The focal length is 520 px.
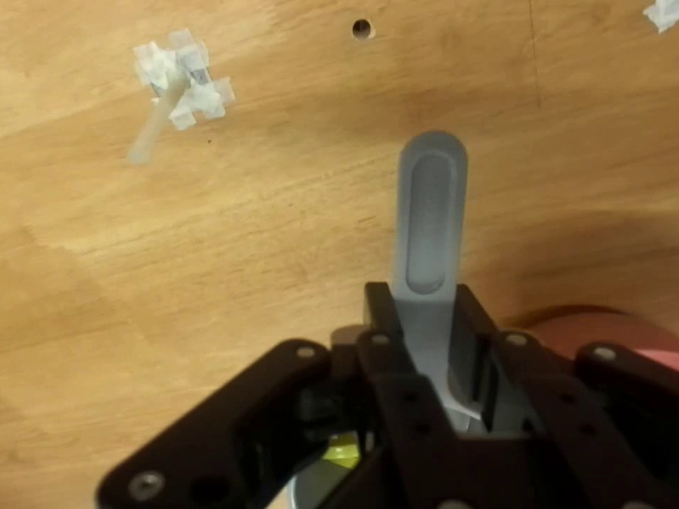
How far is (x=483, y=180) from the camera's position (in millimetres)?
309

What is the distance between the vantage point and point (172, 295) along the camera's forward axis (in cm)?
36.6

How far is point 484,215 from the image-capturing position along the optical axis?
0.323 m

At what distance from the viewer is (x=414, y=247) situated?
15.1 cm

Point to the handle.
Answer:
(429, 213)

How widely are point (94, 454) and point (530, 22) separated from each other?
19.61 inches

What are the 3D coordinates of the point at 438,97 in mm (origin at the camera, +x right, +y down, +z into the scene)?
(53, -84, 281)

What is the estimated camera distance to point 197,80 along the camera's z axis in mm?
277

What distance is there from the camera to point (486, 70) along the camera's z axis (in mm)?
272

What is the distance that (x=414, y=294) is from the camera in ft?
0.507

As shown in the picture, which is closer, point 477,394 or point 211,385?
point 477,394

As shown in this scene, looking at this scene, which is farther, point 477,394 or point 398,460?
point 477,394

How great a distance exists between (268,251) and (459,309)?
0.671 ft

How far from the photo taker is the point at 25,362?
1.350ft

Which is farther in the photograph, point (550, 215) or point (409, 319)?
point (550, 215)

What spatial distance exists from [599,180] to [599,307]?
100mm

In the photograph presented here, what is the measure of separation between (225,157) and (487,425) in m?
0.224

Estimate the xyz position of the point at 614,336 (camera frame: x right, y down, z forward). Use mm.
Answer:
(160, 48, 307)
